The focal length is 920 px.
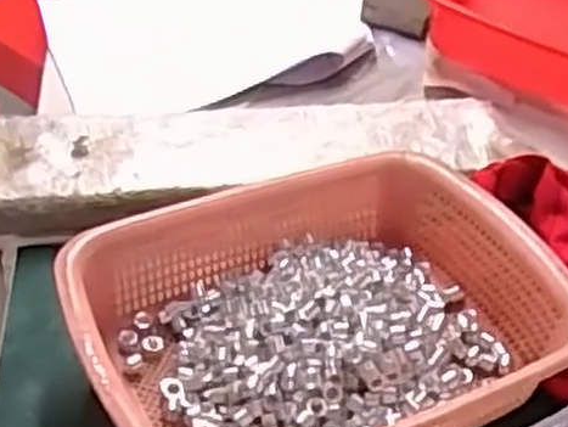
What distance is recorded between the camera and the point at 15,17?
4.295 feet

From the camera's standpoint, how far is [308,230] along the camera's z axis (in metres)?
0.657

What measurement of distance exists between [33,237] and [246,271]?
16.4cm

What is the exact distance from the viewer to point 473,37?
886mm

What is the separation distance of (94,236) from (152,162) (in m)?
0.149

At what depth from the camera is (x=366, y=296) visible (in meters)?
0.604

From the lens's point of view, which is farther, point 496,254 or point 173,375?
point 496,254

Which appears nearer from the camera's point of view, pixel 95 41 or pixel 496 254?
pixel 496 254

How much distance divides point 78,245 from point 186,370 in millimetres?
103

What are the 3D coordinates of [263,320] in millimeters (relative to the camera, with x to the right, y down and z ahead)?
(-13, 68, 579)

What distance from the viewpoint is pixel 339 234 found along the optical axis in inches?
26.51

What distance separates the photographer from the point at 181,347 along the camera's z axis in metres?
0.586

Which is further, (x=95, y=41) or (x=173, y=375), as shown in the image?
(x=95, y=41)

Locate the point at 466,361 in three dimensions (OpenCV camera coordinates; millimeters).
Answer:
(119, 97, 601)

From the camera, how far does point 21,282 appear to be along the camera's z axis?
646mm

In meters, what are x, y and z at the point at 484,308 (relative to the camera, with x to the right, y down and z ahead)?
(0.138, 0.065, 0.636)

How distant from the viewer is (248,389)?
544mm

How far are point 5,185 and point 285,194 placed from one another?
204mm

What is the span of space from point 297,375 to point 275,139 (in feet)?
0.829

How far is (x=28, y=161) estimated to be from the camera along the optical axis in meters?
0.673

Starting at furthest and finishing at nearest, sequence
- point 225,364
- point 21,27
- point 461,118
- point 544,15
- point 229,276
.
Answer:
point 21,27 → point 544,15 → point 461,118 → point 229,276 → point 225,364

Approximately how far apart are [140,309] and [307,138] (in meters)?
0.217

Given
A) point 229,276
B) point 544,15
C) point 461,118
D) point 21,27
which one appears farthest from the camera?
point 21,27
